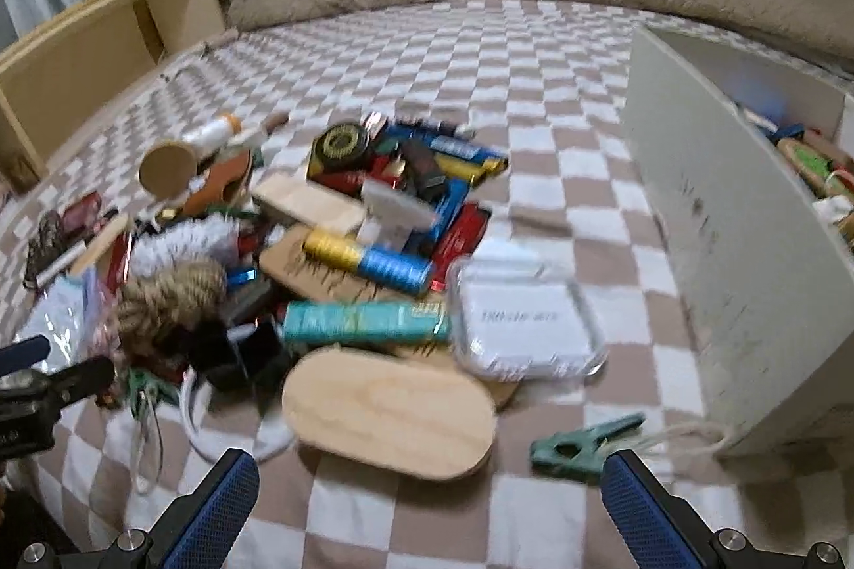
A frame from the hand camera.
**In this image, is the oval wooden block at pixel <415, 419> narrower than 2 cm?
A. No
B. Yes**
A

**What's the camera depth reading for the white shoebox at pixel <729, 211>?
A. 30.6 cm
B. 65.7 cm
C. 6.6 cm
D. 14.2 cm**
D

